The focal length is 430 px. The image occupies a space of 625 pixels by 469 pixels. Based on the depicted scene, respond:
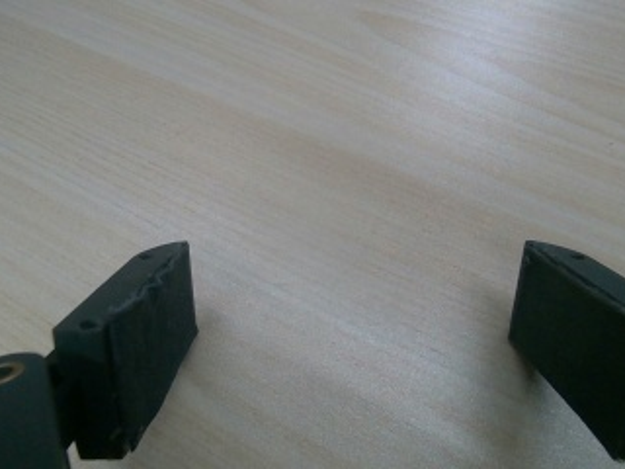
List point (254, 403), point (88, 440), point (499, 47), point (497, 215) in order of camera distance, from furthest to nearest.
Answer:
point (499, 47), point (497, 215), point (254, 403), point (88, 440)

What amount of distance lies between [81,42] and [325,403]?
15.4cm

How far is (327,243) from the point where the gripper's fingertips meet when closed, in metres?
0.008

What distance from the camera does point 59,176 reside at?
12.8cm

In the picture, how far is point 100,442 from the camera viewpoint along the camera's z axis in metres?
0.063

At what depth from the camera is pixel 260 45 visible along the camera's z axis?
155mm

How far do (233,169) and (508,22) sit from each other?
121 mm

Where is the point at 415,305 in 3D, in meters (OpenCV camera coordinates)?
(0.026, 0.018, 0.109)

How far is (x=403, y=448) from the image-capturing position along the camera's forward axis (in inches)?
3.68

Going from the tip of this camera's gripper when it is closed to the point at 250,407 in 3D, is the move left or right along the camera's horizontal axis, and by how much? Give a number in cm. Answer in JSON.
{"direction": "left", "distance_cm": 2.3}

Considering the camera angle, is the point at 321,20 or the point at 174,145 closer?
the point at 174,145

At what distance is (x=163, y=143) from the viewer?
0.134 metres

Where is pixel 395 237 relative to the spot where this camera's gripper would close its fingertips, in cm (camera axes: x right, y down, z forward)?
(1.4, -0.6, 0.6)

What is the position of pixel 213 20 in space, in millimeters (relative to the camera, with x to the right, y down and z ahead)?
(-38, -82, 163)

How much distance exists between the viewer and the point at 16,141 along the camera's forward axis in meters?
0.135

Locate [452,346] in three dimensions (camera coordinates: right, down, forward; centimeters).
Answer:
(3.4, 2.8, 10.4)

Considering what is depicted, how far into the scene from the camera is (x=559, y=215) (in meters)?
0.121

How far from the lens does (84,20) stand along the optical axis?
16.3 centimetres

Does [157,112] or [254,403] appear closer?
[254,403]

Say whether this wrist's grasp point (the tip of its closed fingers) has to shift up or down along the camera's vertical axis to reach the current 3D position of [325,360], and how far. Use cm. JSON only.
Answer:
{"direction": "down", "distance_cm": 2.4}

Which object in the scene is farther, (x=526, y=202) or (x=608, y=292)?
(x=526, y=202)

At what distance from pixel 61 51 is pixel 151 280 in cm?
12.8

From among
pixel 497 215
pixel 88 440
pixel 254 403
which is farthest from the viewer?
pixel 497 215

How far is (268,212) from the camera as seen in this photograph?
0.400 ft

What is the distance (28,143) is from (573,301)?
0.154 m

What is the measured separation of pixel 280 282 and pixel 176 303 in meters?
0.036

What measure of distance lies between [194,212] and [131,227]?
1.8cm
